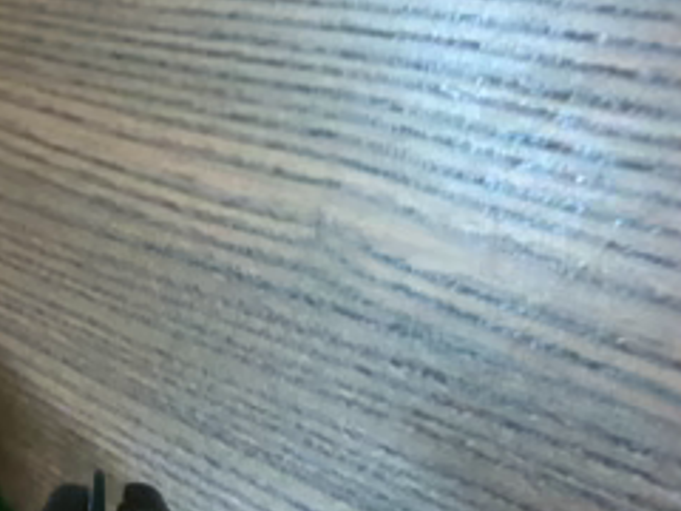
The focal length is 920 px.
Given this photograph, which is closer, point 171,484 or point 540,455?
point 540,455

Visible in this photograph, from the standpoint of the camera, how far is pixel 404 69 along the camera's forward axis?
0.116 metres

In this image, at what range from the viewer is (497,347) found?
0.109 m

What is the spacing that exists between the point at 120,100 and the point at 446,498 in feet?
0.249

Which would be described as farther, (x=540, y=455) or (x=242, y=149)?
(x=242, y=149)

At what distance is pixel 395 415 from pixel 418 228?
2.2 centimetres

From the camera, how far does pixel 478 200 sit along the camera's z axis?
0.111 m

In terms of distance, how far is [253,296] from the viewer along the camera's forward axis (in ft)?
0.414

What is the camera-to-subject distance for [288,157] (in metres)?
0.125

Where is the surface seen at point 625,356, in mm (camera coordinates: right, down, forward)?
(27, 10, 102)

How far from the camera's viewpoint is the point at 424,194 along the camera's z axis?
0.374 ft

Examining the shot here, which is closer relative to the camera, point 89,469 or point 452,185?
point 452,185

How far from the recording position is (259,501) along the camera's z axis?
0.124 meters

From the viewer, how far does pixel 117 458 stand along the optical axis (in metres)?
0.138

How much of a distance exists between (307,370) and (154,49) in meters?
0.055

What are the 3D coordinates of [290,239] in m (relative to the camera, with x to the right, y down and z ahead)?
(-0.007, -0.002, 0.124)

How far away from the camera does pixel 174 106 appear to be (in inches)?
5.35

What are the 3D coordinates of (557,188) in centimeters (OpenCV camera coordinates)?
(2.2, -0.7, 10.6)

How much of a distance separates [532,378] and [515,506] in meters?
0.014

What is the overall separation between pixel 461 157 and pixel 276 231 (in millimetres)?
27
